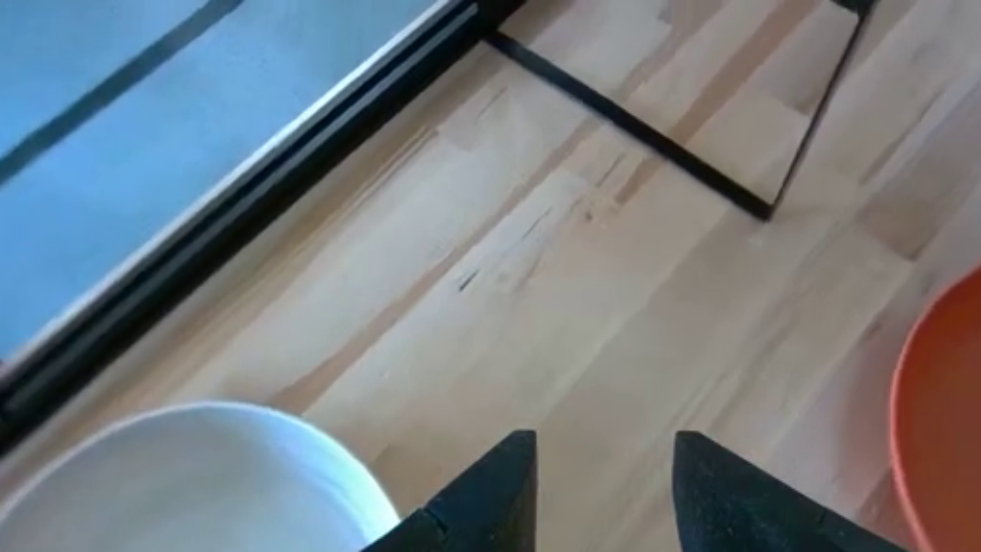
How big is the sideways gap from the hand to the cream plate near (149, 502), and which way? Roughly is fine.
The lateral move that lines the hand up with the cream plate near (149, 502) is 201mm to the left.

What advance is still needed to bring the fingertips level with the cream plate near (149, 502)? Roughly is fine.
Depth-wise, along the approach, the cream plate near (149, 502) lies in front of the fingers by 150mm.

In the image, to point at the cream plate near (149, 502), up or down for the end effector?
Going by the hand-eye camera, the hand must shift toward the cream plate near (149, 502) down.

